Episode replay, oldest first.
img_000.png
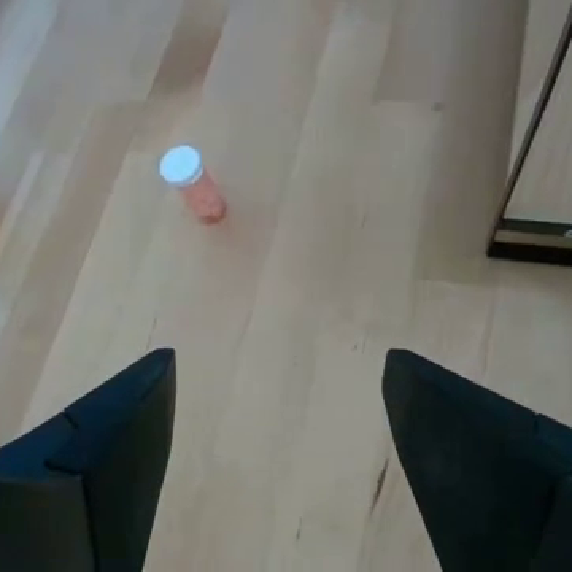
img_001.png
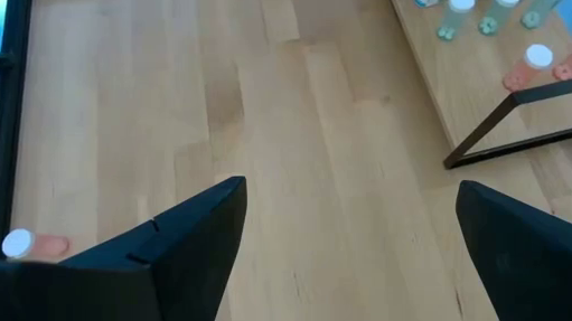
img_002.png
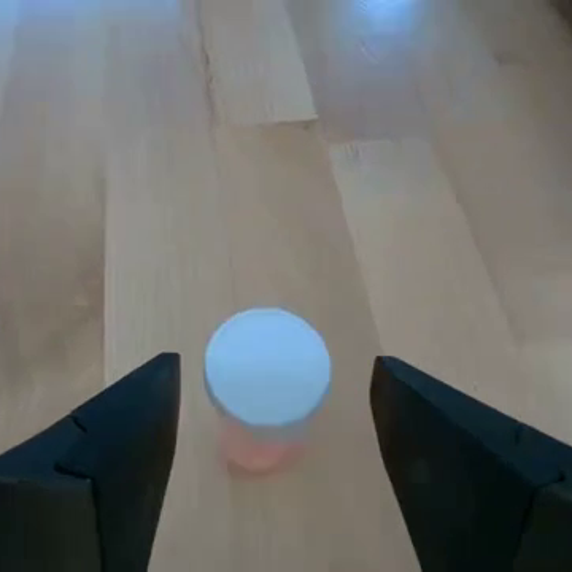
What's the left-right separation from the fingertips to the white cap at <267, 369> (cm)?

0.3 to the left

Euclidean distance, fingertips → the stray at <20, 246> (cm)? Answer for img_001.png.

39.8

